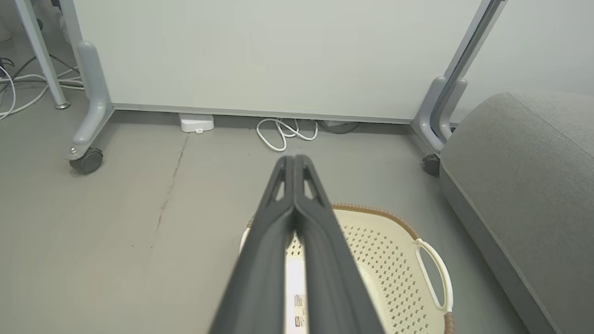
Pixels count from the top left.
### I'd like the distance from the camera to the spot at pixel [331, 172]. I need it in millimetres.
about 783 millimeters

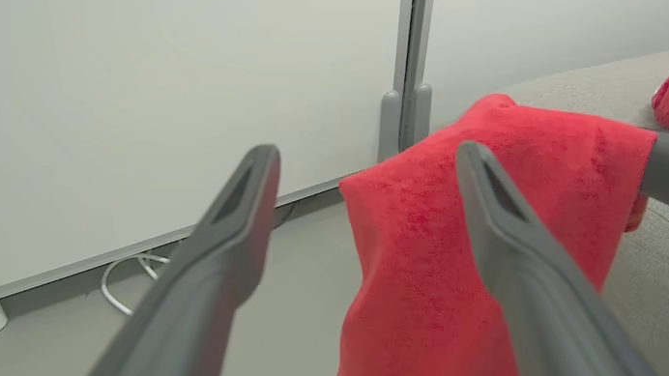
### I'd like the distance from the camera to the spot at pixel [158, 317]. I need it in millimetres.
about 71 millimeters

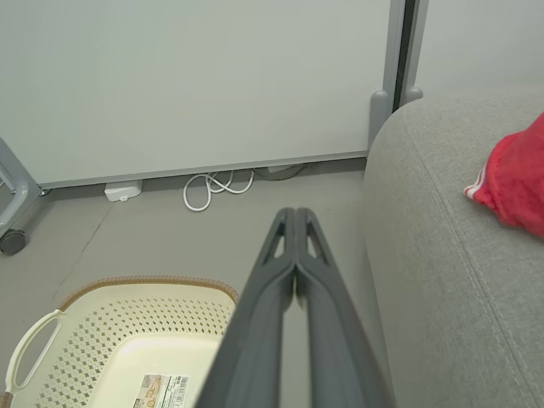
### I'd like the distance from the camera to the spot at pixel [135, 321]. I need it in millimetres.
about 559 millimeters

